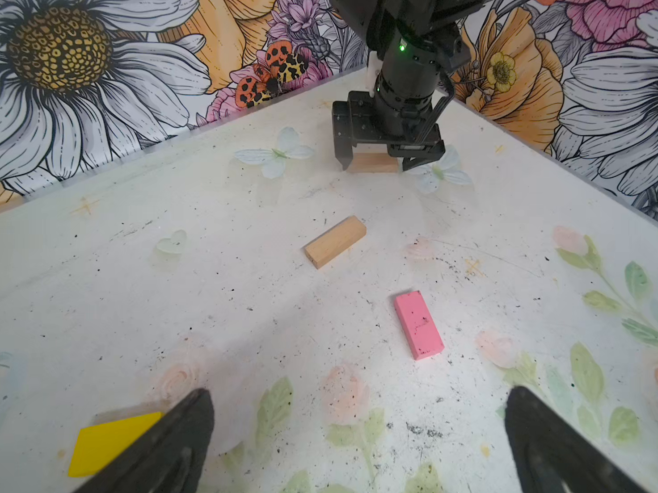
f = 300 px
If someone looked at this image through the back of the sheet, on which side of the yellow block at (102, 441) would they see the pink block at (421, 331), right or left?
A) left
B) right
A
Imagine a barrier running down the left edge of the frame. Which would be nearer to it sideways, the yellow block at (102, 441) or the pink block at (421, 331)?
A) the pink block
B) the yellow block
B
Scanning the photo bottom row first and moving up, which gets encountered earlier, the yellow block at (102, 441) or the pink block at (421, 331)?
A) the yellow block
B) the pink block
A
